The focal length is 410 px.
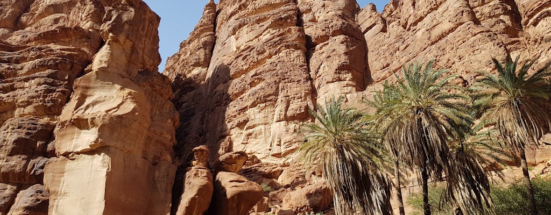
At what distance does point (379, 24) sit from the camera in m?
42.0

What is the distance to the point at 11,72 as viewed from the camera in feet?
97.5

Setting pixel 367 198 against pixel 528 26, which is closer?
pixel 367 198

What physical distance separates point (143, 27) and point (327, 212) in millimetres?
20808

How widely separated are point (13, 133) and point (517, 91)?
2902cm

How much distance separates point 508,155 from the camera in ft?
72.9

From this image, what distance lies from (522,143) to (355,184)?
8.60m

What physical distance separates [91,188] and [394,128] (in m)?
16.6

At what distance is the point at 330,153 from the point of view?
1944cm

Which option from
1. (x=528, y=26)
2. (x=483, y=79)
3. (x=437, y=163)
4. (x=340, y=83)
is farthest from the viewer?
(x=340, y=83)

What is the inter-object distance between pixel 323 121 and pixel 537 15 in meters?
18.6

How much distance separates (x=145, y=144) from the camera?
26.2 meters

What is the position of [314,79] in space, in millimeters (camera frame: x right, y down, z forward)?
(3639, -2585, 37875)

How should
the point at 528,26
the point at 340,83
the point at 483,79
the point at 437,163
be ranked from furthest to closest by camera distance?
the point at 340,83, the point at 528,26, the point at 483,79, the point at 437,163

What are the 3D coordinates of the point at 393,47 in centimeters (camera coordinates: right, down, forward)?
(1109, -563, 3812)

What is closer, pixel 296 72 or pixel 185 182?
pixel 185 182

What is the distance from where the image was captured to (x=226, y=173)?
26.8 m

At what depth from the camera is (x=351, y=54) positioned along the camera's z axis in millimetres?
38469

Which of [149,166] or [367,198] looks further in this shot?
[149,166]

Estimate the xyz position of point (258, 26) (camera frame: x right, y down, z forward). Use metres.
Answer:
(-1.90, -9.09, 45.59)

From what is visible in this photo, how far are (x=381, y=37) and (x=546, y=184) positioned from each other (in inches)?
886

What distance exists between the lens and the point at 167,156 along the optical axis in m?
27.5

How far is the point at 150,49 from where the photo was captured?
3362 cm
